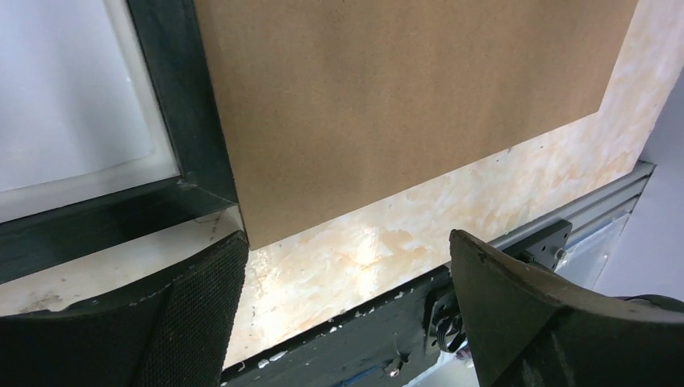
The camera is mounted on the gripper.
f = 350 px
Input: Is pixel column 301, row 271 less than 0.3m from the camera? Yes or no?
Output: yes
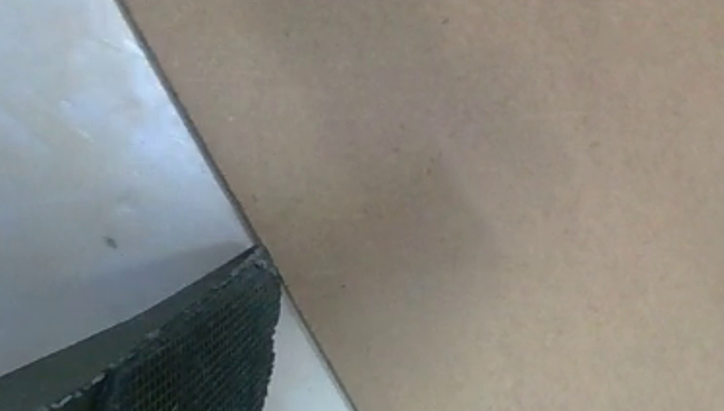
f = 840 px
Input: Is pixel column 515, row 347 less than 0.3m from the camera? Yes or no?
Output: yes
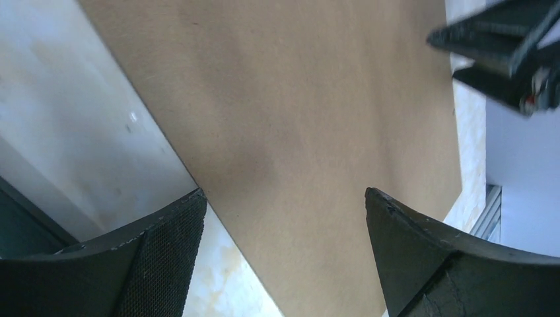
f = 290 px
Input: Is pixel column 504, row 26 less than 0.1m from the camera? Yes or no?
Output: no
